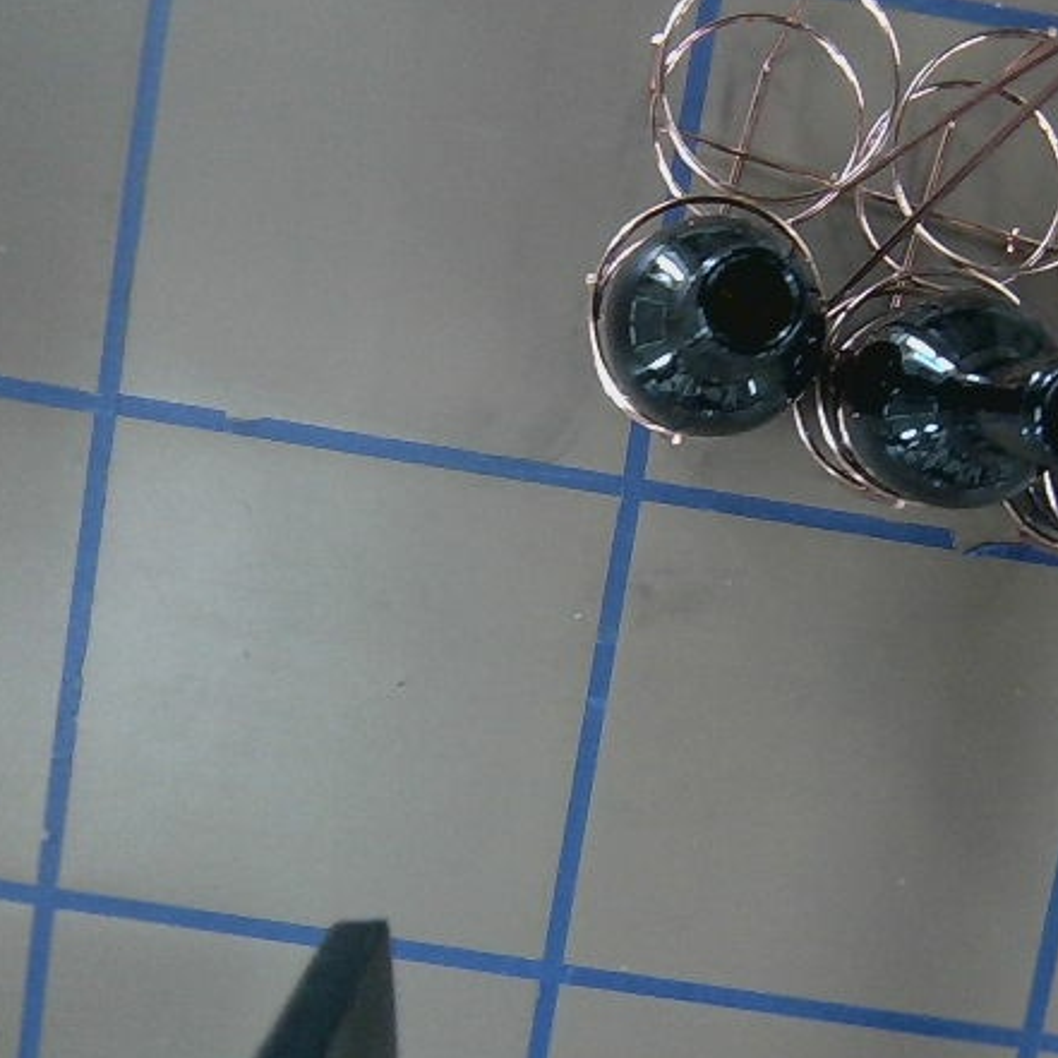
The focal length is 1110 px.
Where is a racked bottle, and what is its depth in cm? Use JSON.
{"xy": [958, 397], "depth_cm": 32.7}
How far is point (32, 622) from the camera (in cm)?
51.6
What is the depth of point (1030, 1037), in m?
0.54
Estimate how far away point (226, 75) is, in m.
0.50
